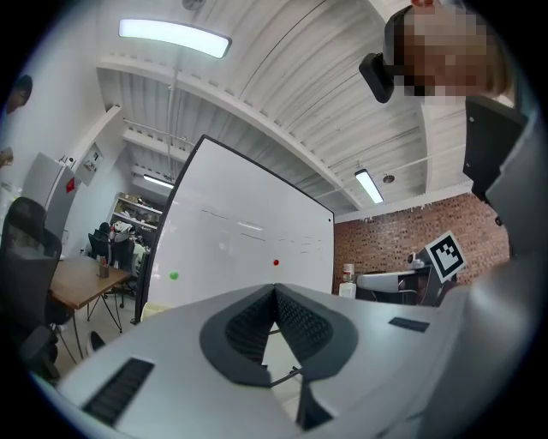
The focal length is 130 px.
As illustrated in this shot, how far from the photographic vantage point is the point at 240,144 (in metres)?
2.333

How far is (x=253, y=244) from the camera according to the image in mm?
698

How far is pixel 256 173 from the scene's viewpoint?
2.666 feet

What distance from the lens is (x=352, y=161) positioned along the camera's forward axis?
2367 mm

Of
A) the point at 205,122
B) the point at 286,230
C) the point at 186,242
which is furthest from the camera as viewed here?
the point at 205,122

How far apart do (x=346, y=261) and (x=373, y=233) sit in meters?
1.190

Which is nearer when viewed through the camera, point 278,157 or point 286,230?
point 286,230

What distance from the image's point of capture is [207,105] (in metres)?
1.536

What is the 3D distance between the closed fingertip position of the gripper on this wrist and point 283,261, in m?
0.743

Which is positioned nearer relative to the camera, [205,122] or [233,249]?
[233,249]

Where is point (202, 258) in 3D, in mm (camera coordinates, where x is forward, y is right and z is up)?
(520, -331, -178)

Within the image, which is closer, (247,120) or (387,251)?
(247,120)

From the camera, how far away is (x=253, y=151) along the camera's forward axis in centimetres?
249.5

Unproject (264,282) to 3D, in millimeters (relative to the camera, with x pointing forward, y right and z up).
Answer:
(692, -69, -365)

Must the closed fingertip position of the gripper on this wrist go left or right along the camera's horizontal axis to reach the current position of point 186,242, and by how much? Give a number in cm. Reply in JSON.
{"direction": "left", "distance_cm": 39.8}

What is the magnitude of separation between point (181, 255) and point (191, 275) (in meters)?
0.098

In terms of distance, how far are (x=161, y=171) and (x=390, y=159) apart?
634.1cm

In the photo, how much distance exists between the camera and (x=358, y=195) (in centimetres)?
342.7

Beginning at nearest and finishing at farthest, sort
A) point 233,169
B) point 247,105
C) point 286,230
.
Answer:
1. point 233,169
2. point 286,230
3. point 247,105

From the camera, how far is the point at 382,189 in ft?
9.457

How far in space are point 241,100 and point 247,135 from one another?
66.0cm

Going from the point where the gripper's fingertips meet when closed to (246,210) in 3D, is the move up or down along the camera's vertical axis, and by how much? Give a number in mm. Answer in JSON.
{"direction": "up", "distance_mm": 101}

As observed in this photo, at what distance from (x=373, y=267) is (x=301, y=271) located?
344.3 cm

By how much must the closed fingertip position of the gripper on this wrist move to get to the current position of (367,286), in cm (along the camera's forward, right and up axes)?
(7.8, 15.6, -6.9)

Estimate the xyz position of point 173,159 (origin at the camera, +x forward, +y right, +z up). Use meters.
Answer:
(2.788, -2.796, 1.606)

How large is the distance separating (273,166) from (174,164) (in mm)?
2876

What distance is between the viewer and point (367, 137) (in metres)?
1.763
